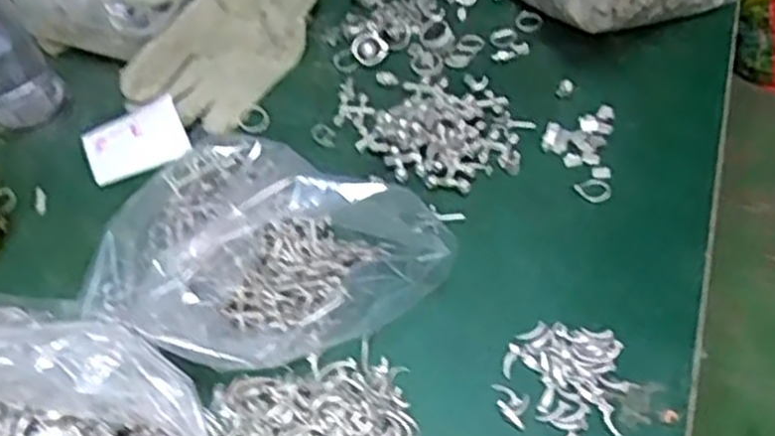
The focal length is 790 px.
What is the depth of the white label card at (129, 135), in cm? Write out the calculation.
Opposite edges: (88, 164), (181, 122)
Physical size ~ 8.0 cm
Size in pixels = sqrt((181 - 88)**2 + (164 - 122)**2) = 102 px
Distance = focal length * physical size / size in pixels = 790 * 8.0 / 102 = 62.0 cm
